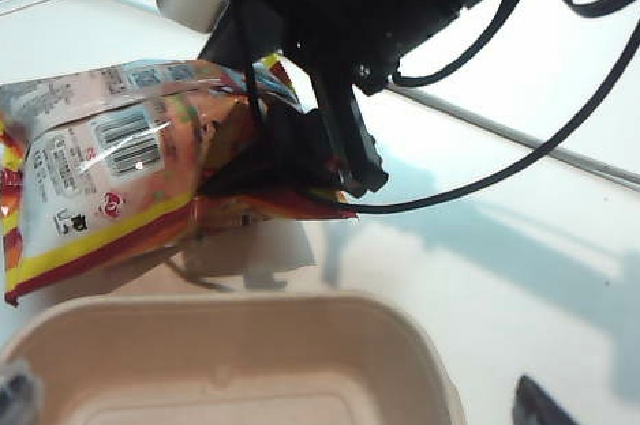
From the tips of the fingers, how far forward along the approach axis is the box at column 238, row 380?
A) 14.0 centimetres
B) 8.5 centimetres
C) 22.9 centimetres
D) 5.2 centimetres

A

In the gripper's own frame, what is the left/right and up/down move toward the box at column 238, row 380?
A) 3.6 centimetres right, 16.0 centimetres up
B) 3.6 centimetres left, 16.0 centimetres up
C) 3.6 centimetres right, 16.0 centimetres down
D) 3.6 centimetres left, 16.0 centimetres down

D

